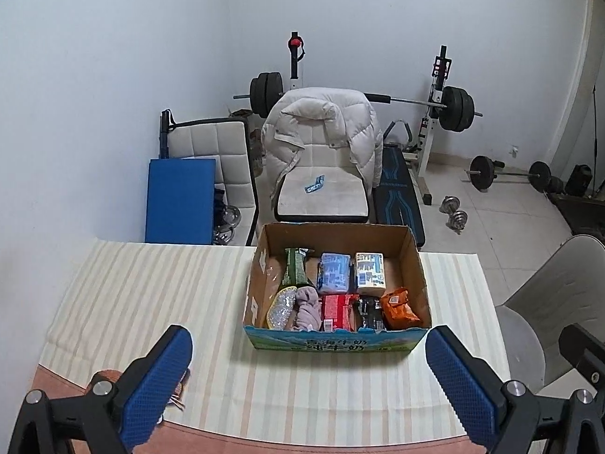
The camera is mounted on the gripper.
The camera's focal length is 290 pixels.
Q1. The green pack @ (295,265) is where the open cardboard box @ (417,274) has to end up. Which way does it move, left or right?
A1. left

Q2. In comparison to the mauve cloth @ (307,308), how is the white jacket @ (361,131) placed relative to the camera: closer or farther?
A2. farther

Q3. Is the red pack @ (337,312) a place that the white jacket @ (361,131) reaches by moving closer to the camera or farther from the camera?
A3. closer

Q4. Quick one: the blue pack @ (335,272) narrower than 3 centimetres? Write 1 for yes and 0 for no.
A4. 0

